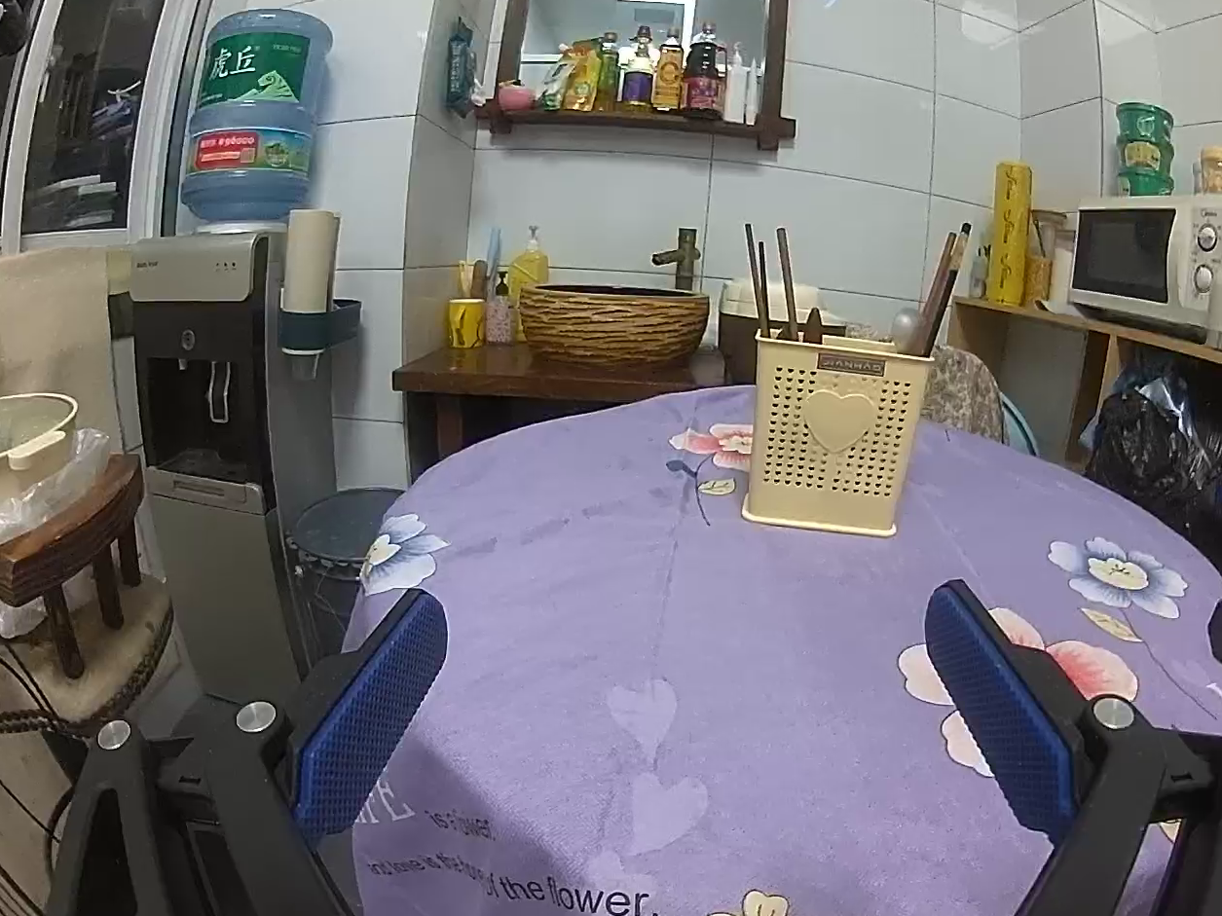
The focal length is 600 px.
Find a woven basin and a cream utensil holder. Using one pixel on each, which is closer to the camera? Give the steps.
Woven basin: pixel (568, 322), depth ≈ 104.4 cm
Cream utensil holder: pixel (833, 410), depth ≈ 45.9 cm
Comparison: 45.9 < 104.4
Closer: cream utensil holder
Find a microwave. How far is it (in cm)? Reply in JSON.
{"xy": [1147, 256], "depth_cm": 86.8}
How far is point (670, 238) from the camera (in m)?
1.420
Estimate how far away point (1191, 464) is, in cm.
67.5
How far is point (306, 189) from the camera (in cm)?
88.8
